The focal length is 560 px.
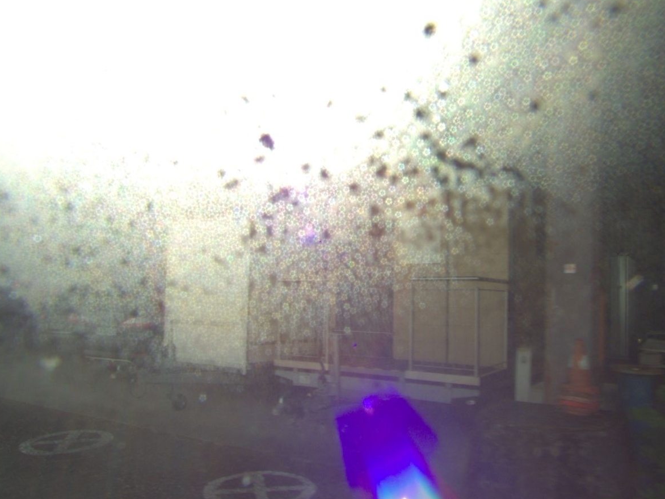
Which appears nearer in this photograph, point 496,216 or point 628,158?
point 496,216

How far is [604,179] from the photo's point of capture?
161 inches

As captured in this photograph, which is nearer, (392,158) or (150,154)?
(392,158)

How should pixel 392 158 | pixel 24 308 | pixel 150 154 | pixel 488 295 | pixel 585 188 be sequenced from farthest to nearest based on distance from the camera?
1. pixel 150 154
2. pixel 24 308
3. pixel 392 158
4. pixel 488 295
5. pixel 585 188

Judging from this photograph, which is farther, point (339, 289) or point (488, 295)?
point (339, 289)

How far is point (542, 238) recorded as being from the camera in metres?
7.29

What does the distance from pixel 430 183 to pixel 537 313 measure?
1.99 meters

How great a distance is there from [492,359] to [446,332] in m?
0.81

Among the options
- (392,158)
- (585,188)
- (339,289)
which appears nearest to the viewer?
(585,188)

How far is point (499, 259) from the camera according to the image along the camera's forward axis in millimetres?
6152

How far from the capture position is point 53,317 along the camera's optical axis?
11.3 m

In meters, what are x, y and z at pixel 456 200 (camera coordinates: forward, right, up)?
(6.49, 1.44, 0.55)

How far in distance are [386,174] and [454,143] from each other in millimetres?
1082

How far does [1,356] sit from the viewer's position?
12.1 m

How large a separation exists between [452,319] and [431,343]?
37cm

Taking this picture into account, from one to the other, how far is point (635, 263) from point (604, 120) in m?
11.7

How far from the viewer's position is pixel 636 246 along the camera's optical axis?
16.4 metres

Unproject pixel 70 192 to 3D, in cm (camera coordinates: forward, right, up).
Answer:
(2018, -945, 197)

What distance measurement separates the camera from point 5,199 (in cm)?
2213

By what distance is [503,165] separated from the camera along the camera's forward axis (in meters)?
6.22

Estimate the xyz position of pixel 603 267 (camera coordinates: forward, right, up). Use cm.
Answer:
(394, 192, -13)

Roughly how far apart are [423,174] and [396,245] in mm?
883

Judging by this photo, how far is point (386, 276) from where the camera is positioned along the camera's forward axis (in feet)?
22.8
